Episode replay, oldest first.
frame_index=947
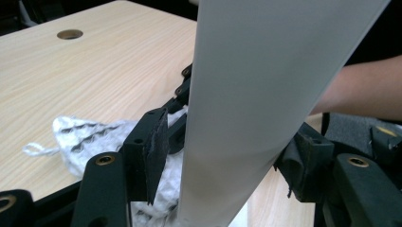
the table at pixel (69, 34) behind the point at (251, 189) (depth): 33.6 centimeters
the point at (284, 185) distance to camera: 23.8 centimeters
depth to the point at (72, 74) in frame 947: 33.8 centimeters
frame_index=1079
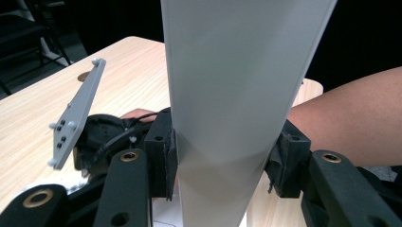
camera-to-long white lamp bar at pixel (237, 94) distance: 6.9 centimeters
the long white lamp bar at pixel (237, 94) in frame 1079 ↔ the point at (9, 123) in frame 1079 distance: 47.4 centimeters
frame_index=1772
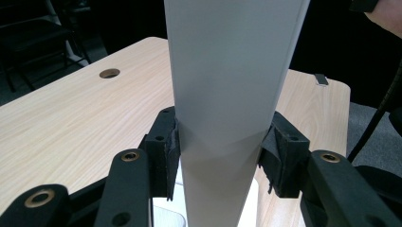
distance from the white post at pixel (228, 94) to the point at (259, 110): 1.4 centimeters
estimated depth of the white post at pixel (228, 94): 7.6 centimeters
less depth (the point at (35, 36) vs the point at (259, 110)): The point at (259, 110)
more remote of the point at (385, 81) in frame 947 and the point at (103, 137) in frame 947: The point at (385, 81) in frame 947
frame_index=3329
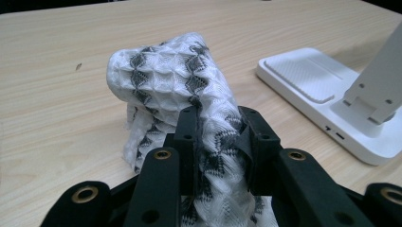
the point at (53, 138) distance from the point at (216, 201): 18.2 centimeters
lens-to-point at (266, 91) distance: 25.5 centimeters
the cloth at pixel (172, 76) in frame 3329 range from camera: 10.2 centimeters
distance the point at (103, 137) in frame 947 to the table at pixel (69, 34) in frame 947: 36.6 centimeters
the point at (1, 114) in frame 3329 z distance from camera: 20.4 centimeters
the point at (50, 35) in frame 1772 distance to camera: 124.9 centimeters
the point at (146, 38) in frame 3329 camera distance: 32.7 centimeters
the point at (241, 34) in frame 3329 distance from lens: 35.7 centimeters
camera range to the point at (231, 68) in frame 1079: 6.3 centimeters
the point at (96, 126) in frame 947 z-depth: 19.8 centimeters
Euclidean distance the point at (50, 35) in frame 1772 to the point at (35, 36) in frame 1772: 8.1 centimeters
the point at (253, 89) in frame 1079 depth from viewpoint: 6.7 centimeters
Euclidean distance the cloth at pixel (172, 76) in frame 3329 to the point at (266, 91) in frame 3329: 18.0 centimeters
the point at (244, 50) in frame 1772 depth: 6.5 centimeters
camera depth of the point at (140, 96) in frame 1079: 44.2 centimeters
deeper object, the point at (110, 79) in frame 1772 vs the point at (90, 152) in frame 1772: The point at (110, 79) in frame 1772
